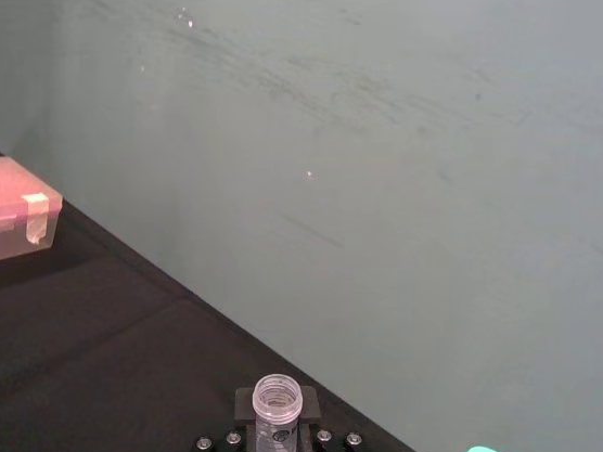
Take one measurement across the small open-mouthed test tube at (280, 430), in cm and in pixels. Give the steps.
Actual size ≈ 1.4 cm
Edge pixels: (256, 430), (297, 430)
Size in pixels = 297 − 256 = 41 px
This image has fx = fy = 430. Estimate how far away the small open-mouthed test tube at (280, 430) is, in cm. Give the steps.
Depth = focal length × actual size / size in pixels = 430 × 1.4 / 41 = 14.7 cm
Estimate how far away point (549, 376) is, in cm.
60.5
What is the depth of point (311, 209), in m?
0.72
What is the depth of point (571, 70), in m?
0.51
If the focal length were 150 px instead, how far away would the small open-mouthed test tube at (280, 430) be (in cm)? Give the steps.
Depth = focal length × actual size / size in pixels = 150 × 1.4 / 41 = 5.1 cm
